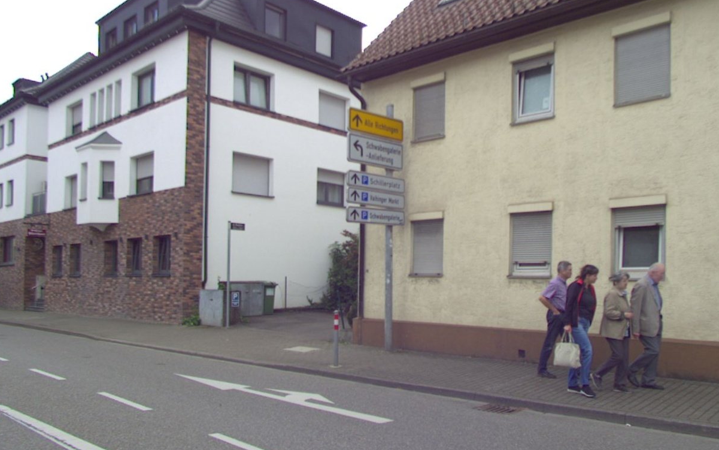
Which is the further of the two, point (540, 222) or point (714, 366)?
point (540, 222)

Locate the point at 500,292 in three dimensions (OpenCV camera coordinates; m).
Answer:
(2.59, 1.20, 10.88)

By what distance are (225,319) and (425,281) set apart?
7.38 m

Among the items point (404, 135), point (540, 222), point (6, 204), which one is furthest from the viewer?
point (6, 204)

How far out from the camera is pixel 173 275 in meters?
18.6

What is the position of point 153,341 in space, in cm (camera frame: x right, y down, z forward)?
(-498, 275, 1426)

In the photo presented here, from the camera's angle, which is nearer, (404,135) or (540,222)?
(540,222)

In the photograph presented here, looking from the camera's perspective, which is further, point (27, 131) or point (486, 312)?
point (27, 131)

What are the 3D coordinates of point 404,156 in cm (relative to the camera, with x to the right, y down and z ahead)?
(93, -138, 1253)

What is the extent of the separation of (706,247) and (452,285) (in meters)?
4.42

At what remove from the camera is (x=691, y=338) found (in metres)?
8.63

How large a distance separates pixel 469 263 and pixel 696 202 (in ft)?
13.0

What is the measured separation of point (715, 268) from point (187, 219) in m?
14.4

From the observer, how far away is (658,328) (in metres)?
8.18

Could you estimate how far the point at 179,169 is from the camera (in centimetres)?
1878

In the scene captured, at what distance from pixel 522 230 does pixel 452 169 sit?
6.38ft

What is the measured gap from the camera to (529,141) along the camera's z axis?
425 inches

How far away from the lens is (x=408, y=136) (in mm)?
12614

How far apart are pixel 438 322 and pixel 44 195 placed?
22.6m

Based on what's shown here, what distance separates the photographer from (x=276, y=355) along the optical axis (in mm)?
11418

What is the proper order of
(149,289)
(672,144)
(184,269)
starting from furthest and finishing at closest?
(149,289) → (184,269) → (672,144)

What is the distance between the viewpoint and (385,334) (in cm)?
1249

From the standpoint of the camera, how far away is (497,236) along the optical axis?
434 inches
